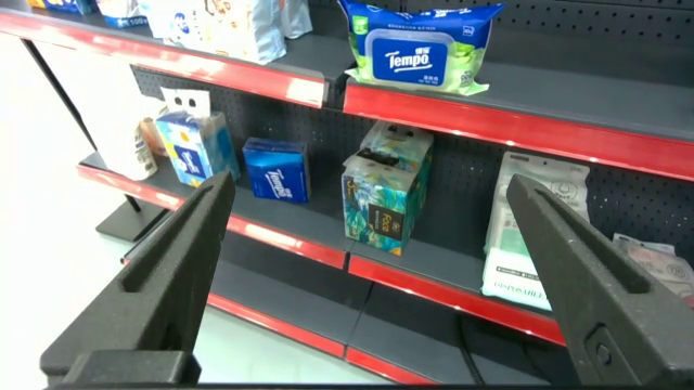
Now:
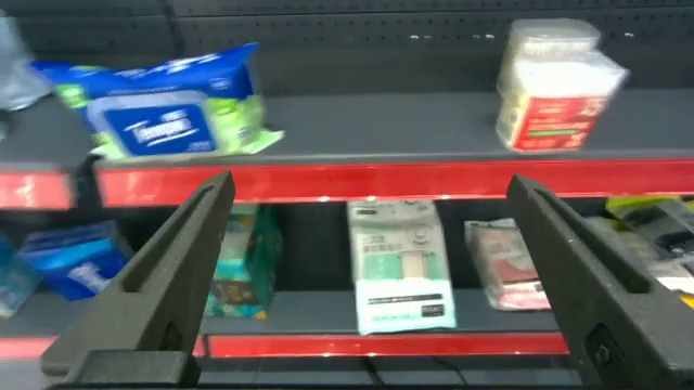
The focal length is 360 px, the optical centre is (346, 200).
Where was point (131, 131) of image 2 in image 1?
[389, 57]
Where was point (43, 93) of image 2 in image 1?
[309, 28]
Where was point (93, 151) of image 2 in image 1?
[347, 71]
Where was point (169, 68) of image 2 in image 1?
[435, 14]
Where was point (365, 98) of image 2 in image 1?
[565, 76]
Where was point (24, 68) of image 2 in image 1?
[305, 10]
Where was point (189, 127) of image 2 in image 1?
[427, 62]
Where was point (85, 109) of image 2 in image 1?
[364, 36]
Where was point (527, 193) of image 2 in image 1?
on the gripper
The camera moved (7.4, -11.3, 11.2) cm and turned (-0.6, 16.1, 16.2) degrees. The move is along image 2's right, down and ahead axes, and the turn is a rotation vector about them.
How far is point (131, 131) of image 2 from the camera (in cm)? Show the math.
Same point in image 1: (389, 57)
Lens distortion: small
Without the rotation = (389, 57) rotated by (0.6, -16.1, -16.2) degrees = (245, 57)
Parallax in x = 245 − 131 = 114 px
Pixels from centre = 245 − 346 = -101 px
Depth = (focal length × move right − pixels from centre × move ahead) / parallax = (360 × 7.4 − (-101) × 11.2) / 114 = (2664 − (-1131.2)) / 114 = 3795.2 / 114 = 33.3 cm
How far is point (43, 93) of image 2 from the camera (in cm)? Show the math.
Same point in image 1: (309, 28)
Lens distortion: small
Without the rotation = (309, 28) rotated by (0.6, -16.1, -16.2) degrees = (148, 41)
Parallax in x = 148 − 43 = 105 px
Pixels from centre = 148 − 346 = -198 px
Depth = (focal length × move right − pixels from centre × move ahead) / parallax = (360 × 7.4 − (-198) × 11.2) / 105 = (2664 − (-2217.6)) / 105 = 4881.6 / 105 = 46.5 cm
